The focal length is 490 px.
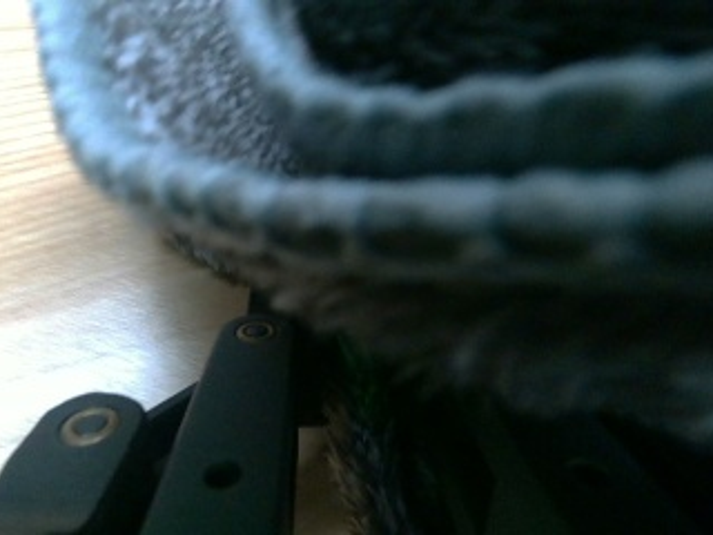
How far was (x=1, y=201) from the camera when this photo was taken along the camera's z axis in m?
0.105

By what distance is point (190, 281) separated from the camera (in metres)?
0.104

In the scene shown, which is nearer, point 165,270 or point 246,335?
point 246,335

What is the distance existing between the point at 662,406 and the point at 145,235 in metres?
0.101

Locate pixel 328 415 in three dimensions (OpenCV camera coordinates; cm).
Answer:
(-0.5, 2.6, 8.4)

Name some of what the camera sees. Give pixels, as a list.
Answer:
- ribbed knit (464,188)

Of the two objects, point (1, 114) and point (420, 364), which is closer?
point (420, 364)

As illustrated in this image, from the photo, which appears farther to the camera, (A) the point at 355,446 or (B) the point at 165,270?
(B) the point at 165,270

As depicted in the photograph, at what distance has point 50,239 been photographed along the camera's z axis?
0.105 meters

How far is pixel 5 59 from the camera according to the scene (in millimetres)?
121

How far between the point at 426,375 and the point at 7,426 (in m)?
0.081

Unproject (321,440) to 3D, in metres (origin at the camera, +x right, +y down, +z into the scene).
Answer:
(-0.006, 0.031, 0.087)

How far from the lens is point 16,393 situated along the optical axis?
0.090 m

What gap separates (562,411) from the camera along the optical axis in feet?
0.205

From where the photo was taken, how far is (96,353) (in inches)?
3.84

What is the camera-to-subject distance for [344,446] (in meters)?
0.080

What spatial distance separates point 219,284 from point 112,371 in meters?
0.029

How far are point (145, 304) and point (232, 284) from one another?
0.077 ft
